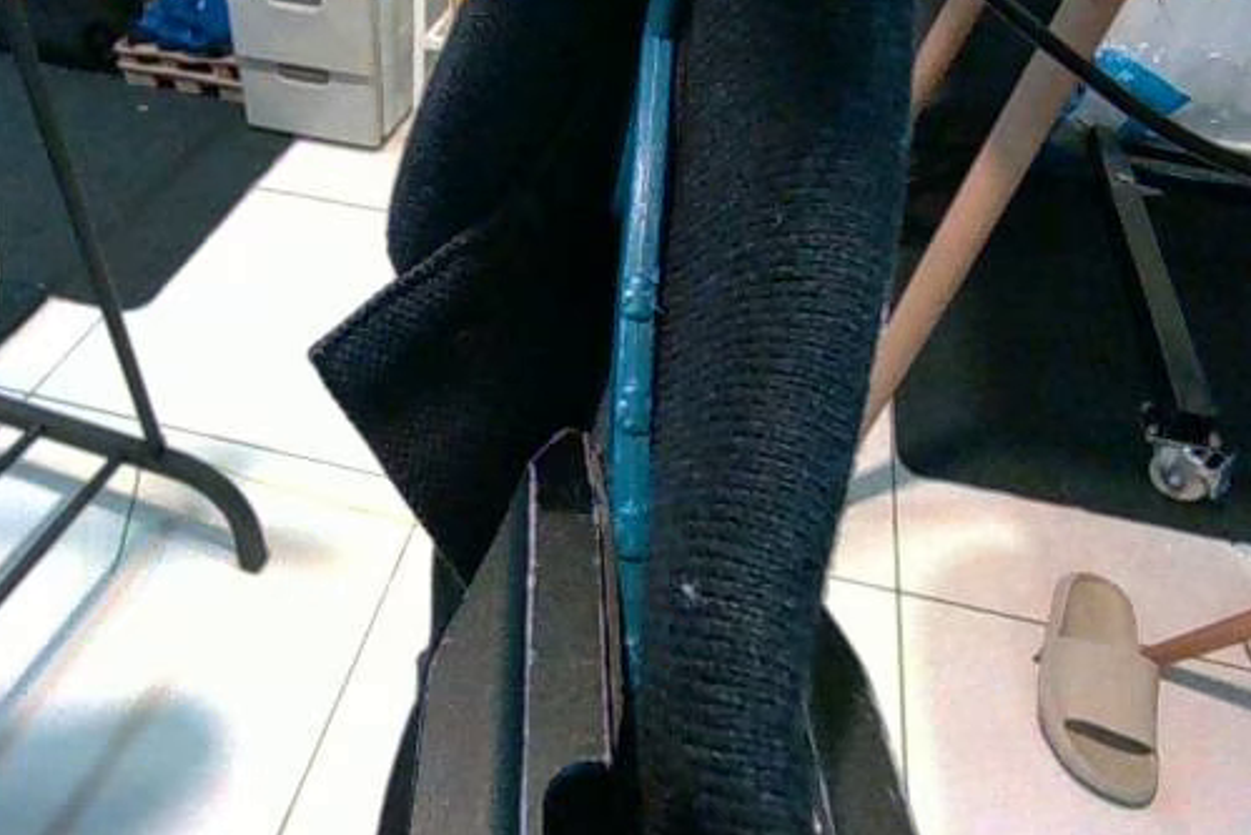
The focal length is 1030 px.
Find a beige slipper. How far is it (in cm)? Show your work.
Location: (1096, 680)
Opposite edges: (1038, 689), (1156, 691)
Apparent span = √((1156 - 1038)² + (691 - 689)²) = 118 px
Real span ≈ 11.5 cm
Depth = focal length · real span / apparent span = 1030 · 11.5 / 118 = 100.4 cm
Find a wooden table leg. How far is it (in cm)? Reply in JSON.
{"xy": [1091, 3], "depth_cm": 79.2}
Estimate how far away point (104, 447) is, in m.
1.062
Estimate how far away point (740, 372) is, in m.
0.072
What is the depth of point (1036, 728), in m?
0.987
